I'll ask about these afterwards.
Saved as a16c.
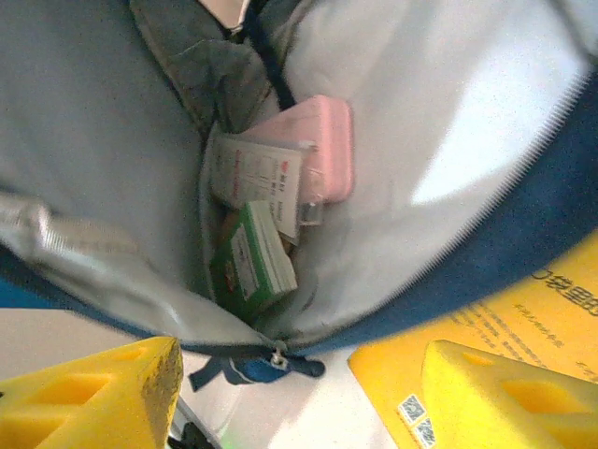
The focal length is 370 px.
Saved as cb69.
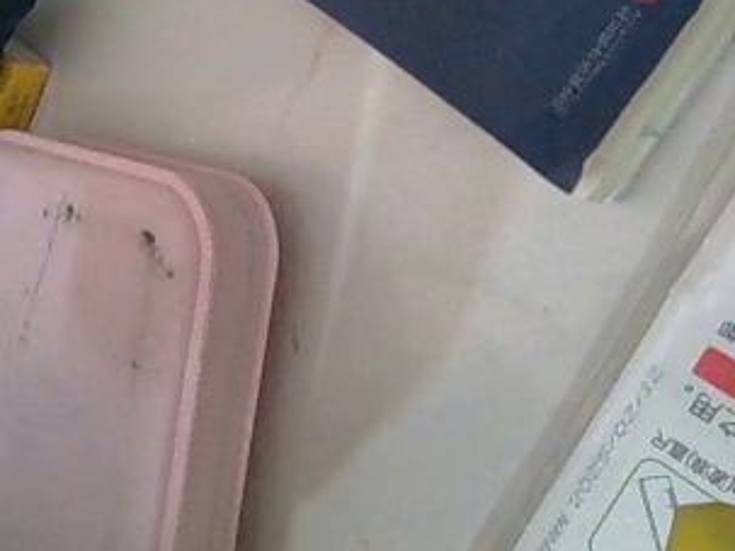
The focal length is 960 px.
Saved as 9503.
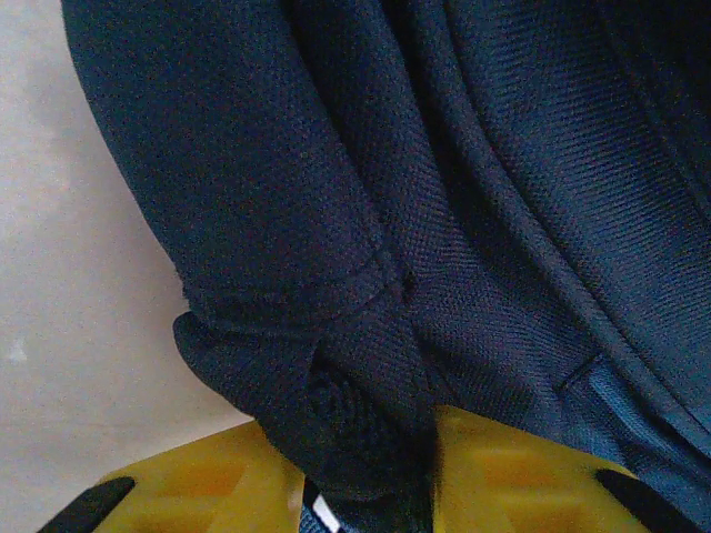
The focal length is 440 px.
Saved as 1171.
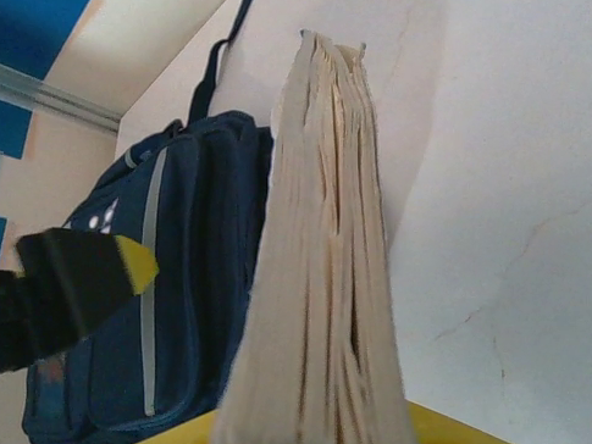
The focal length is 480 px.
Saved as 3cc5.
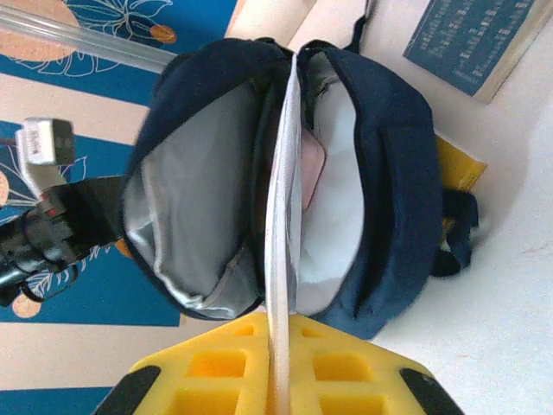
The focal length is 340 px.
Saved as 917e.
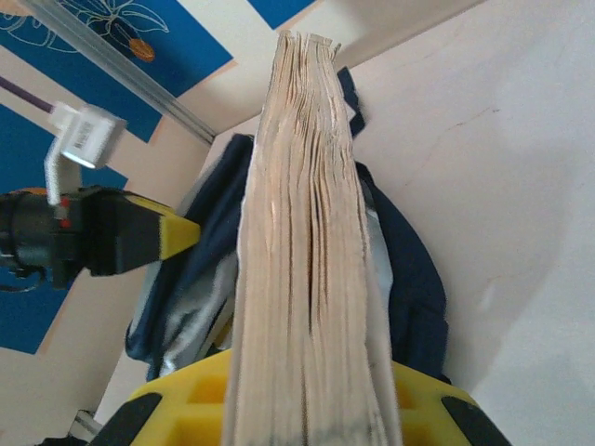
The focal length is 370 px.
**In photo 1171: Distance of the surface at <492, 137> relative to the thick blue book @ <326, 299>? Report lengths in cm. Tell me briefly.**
Estimated: 24.6 centimeters.

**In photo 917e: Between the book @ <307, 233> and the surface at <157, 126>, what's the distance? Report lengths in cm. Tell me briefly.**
Straight line: 98.2 centimeters.

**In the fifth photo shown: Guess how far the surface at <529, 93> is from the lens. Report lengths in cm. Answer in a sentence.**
The depth is 22.8 centimeters.

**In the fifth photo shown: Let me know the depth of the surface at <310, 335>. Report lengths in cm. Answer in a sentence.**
It's 7.8 centimeters away.

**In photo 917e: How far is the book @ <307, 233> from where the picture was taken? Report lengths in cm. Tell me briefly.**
Roughly 6.7 centimeters.

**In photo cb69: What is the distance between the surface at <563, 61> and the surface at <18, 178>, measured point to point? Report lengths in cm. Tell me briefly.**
roughly 12.6 centimeters

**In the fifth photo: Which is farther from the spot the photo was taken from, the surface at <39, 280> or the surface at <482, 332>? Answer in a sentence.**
The surface at <39, 280> lies farther out.

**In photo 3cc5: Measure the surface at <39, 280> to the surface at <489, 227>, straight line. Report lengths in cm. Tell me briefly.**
About 79.6 centimeters.

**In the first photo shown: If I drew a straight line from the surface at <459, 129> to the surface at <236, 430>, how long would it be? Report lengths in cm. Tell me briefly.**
About 41.1 centimeters apart.

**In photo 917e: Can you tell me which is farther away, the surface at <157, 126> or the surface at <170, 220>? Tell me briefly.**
Looks like the surface at <157, 126>.

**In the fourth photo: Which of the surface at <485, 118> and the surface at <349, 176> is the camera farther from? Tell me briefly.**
The surface at <485, 118>, I'd say.

